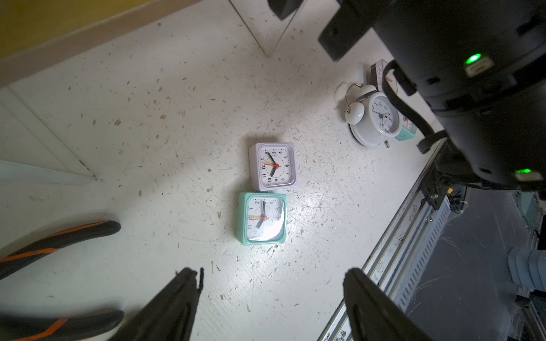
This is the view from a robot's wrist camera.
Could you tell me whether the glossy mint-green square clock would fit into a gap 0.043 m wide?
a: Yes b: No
b: No

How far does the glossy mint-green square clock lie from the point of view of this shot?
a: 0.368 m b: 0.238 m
b: 0.238 m

